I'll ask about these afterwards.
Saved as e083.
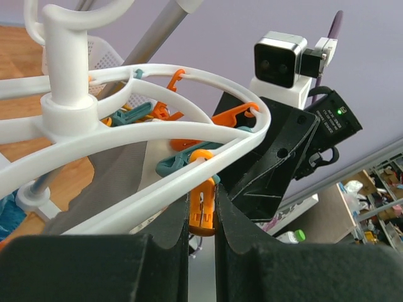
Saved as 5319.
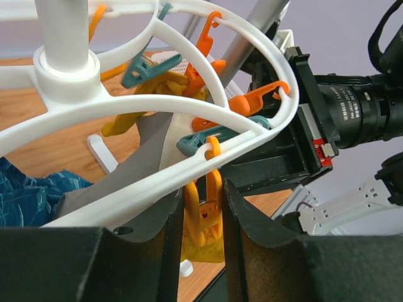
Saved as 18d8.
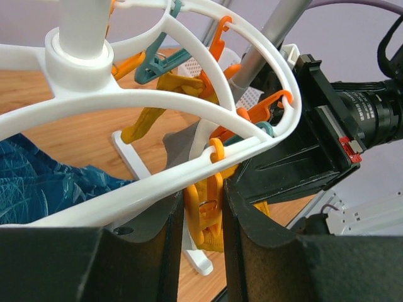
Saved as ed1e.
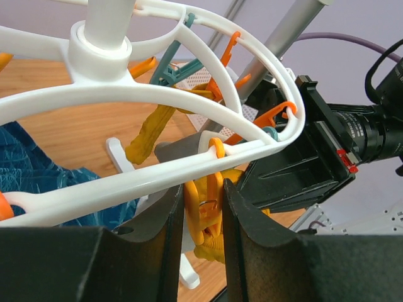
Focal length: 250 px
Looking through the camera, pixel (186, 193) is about 12.8 cm away.
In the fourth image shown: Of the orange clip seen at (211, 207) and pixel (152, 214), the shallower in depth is pixel (152, 214).
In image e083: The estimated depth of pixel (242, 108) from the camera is 19.2 cm.
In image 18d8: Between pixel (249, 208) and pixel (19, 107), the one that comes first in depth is pixel (249, 208).
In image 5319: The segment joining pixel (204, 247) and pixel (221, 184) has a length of 5.4 cm.
